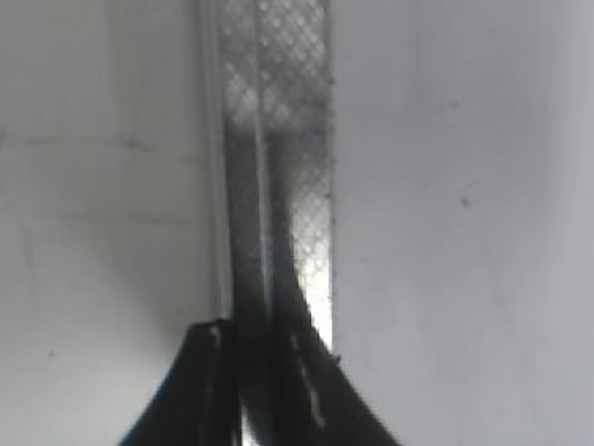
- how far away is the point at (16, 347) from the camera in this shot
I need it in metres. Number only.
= 0.120
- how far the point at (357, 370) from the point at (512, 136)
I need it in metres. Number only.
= 0.044
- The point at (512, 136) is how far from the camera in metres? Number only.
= 0.121
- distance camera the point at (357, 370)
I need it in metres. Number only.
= 0.129
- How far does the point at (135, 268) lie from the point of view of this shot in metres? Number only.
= 0.117
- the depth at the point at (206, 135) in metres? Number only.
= 0.112
